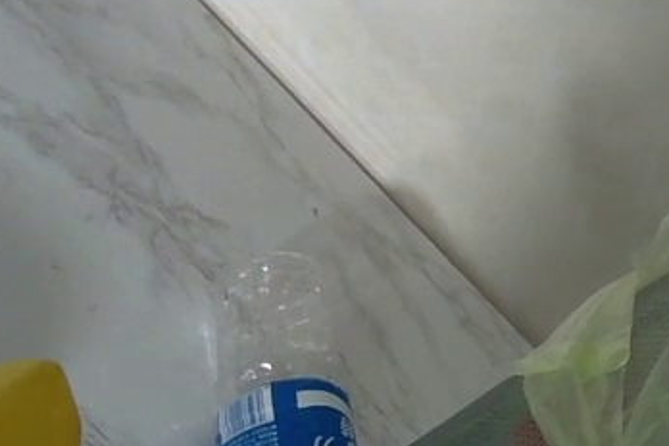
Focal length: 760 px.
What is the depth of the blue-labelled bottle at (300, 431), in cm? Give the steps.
Real size ≈ 6.1 cm
Edge pixels: (217, 439), (353, 427)
Size in pixels = √((353 − 217)² + (439 − 427)²) = 137 px
Distance from the camera = focal length × real size / size in pixels = 760 × 6.1 / 137 = 33.8 cm
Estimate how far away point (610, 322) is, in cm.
30.8
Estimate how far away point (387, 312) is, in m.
0.537
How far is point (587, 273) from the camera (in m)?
0.643
